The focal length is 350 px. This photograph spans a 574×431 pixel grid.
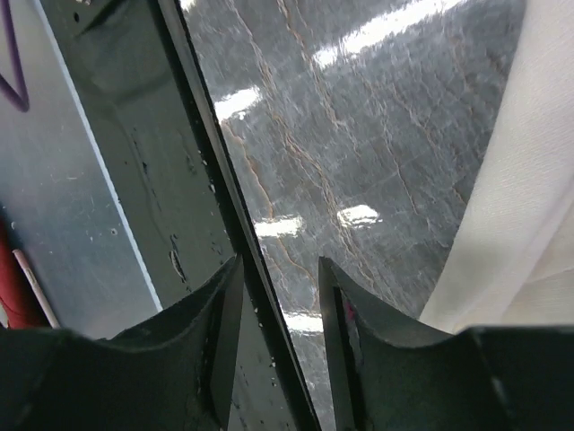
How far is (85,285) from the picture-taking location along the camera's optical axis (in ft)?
1.329

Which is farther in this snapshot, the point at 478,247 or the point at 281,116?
the point at 281,116

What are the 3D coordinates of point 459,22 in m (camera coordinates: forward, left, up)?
(0.128, -0.064, 0.071)

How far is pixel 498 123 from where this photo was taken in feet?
0.419

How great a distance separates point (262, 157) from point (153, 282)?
174 mm

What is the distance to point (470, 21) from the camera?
0.414 ft

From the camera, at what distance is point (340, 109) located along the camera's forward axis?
0.165 m

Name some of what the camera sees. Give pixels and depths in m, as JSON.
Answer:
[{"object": "napkin", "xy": [529, 225], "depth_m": 0.124}]

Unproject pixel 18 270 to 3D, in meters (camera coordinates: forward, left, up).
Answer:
(0.499, 0.384, -0.078)

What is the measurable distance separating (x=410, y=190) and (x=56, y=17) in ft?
0.963

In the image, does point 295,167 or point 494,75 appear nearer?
point 494,75

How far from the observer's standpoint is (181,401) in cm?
6.2

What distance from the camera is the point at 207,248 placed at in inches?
9.97

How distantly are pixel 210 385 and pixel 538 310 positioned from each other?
0.443ft

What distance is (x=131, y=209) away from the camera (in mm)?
292

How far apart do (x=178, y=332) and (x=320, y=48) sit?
140mm

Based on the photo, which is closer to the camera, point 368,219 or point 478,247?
point 478,247

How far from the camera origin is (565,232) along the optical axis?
12.4 centimetres
